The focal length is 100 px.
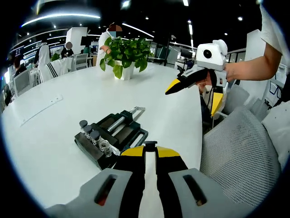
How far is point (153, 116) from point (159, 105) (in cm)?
8.8

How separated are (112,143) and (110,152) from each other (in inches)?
0.69

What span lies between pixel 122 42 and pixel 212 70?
547 millimetres

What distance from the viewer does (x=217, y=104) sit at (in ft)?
0.516

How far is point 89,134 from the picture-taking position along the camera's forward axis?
152 millimetres

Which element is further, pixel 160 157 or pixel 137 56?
pixel 137 56

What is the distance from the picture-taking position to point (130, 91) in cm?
47.9

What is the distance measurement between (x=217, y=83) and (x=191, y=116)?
21.2 cm

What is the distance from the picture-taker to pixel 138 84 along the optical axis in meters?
0.590

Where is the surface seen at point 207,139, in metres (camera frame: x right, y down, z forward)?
(0.185, 0.105, 0.247)

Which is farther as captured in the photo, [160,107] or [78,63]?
[78,63]

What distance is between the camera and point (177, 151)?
21.5 centimetres

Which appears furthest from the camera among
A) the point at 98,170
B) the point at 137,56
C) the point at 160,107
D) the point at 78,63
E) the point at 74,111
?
the point at 78,63

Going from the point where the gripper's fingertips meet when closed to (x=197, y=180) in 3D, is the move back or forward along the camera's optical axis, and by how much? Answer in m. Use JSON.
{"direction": "back", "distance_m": 0.072}

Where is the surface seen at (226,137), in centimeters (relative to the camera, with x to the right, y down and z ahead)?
(20.8, 8.3, 18.5)

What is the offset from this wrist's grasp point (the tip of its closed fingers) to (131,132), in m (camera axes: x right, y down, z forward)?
(-0.044, 0.005, 0.103)

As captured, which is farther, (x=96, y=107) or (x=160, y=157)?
(x=96, y=107)

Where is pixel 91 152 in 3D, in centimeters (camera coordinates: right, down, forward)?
(-10.0, 8.2, 13.3)

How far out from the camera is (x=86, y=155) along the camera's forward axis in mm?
155

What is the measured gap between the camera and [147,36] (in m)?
4.900

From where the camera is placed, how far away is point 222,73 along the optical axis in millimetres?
172

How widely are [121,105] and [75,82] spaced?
0.458 m

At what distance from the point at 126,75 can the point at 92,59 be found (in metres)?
4.272

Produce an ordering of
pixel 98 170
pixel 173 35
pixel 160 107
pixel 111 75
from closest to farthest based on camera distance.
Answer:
pixel 98 170
pixel 160 107
pixel 111 75
pixel 173 35

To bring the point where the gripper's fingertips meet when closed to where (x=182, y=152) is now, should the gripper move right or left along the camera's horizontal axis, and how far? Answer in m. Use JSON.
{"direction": "right", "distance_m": 0.084}

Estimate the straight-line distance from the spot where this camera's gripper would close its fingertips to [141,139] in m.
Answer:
0.115

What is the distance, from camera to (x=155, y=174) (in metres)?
0.159
